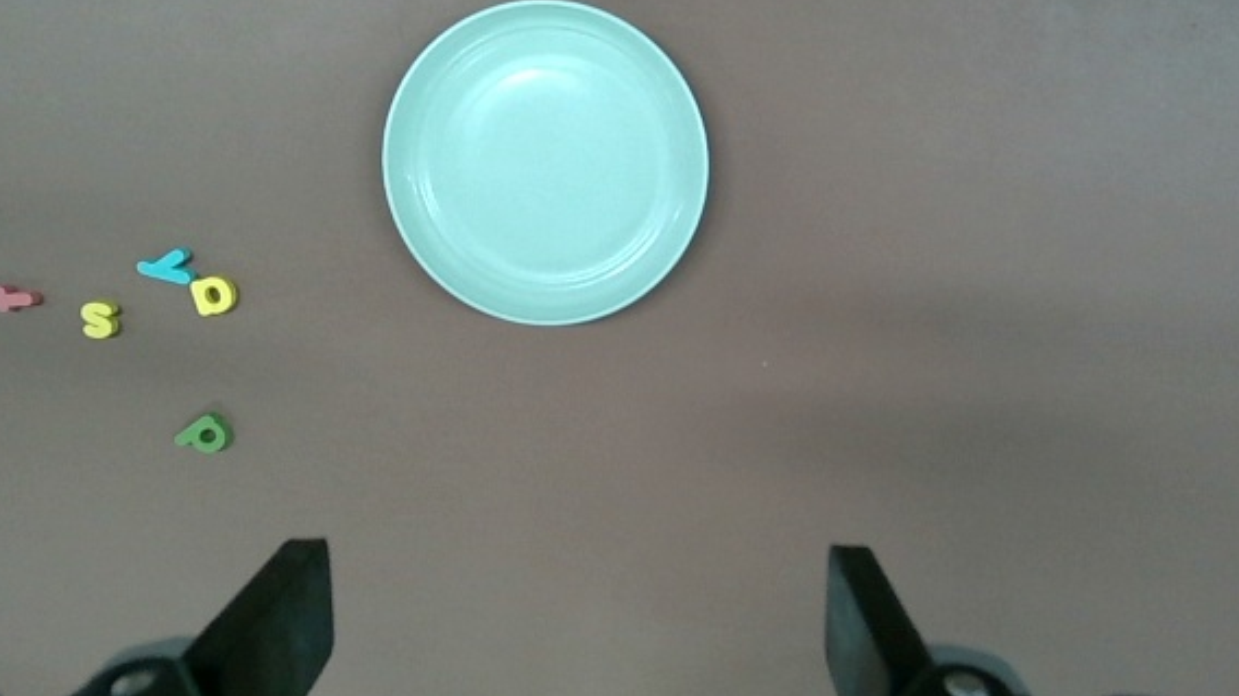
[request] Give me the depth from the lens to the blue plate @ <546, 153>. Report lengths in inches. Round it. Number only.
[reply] 21
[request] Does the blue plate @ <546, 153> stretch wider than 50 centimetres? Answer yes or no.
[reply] no
